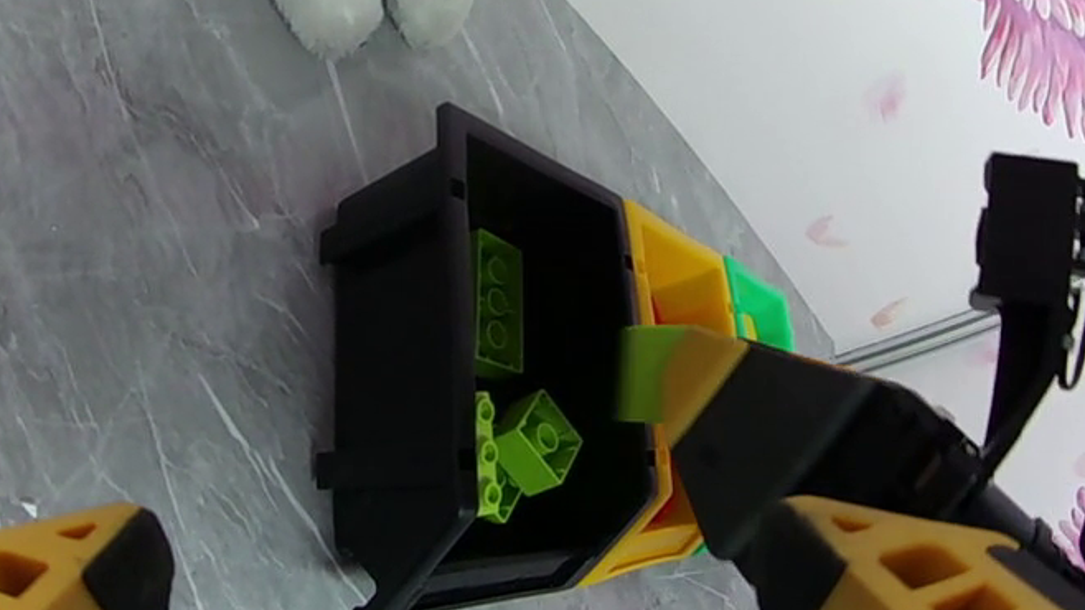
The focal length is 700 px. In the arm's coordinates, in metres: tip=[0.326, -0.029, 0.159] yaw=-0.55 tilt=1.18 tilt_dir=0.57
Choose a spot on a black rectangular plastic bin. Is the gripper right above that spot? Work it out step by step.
Black rectangular plastic bin: pixel (401, 465)
Where the gripper would land: (122, 521)
Error right in the image ~ 0.072 m
Error up in the image ~ 0.029 m
Image right, in the arm's axes = (cos(yaw), sin(yaw)) = (cos(-0.55), sin(-0.55)) = (0.853, -0.523)
Image up, in the arm's axes = (-sin(yaw), cos(yaw)) = (0.523, 0.853)
Move = error right * image right + error up * image up = 0.072 * (0.853, -0.523) + 0.029 * (0.523, 0.853) = (0.077, -0.013) m
New position = tip + move = (0.326, -0.029) + (0.077, -0.013) = (0.403, -0.042) m
Distance to move = sqrt(0.077**2 + (-0.013)**2) = 0.078 m
Lined up (within 0.02 m)? 0.078 >= 0.02, so no
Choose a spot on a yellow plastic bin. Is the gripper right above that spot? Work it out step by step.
Yellow plastic bin: pixel (681, 274)
Where the gripper would land: (122, 521)
Error right in the image ~ 0.281 m
Error up in the image ~ 0.156 m
Image right, in the arm's axes = (cos(yaw), sin(yaw)) = (cos(-0.55), sin(-0.55)) = (0.853, -0.523)
Image up, in the arm's axes = (-sin(yaw), cos(yaw)) = (0.523, 0.853)
Move = error right * image right + error up * image up = 0.281 * (0.853, -0.523) + 0.156 * (0.523, 0.853) = (0.321, -0.014) m
New position = tip + move = (0.326, -0.029) + (0.321, -0.014) = (0.647, -0.043) m
Distance to move = sqrt(0.321**2 + (-0.014)**2) = 0.321 m
Lined up (within 0.02 m)? 0.321 >= 0.02, so no
